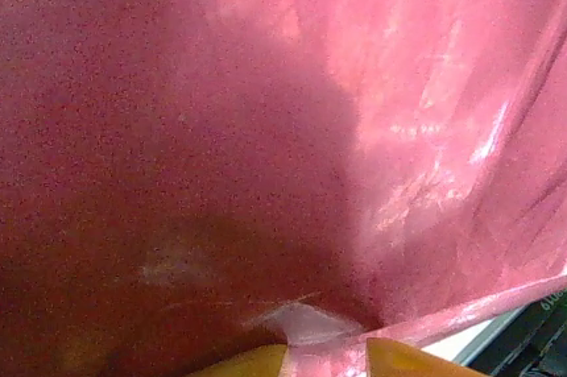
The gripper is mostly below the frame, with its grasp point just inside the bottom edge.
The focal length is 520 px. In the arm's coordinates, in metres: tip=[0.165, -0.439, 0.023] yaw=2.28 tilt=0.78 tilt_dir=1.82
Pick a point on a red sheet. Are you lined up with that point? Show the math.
Red sheet: at (219, 107)
Spot straight below the gripper: (299, 340)
Gap right in the picture ≈ -0.005 m
Gap up in the picture ≈ 0.054 m
Picture right, in the arm's axes = (cos(yaw), sin(yaw)) = (cos(2.28), sin(2.28)) = (-0.651, 0.759)
Picture up, in the arm's axes = (-sin(yaw), cos(yaw)) = (-0.759, -0.651)
Move = gap right * picture right + gap up * picture up = -0.005 * (-0.651, 0.759) + 0.054 * (-0.759, -0.651) = (-0.038, -0.039) m
Target = tip + move = (0.165, -0.439) + (-0.038, -0.039) = (0.127, -0.478) m
Length of the move = sqrt((-0.038)^2 + (-0.039)^2) = 0.054 m
Lined up (within 0.02 m)? 0.054 >= 0.02, so no
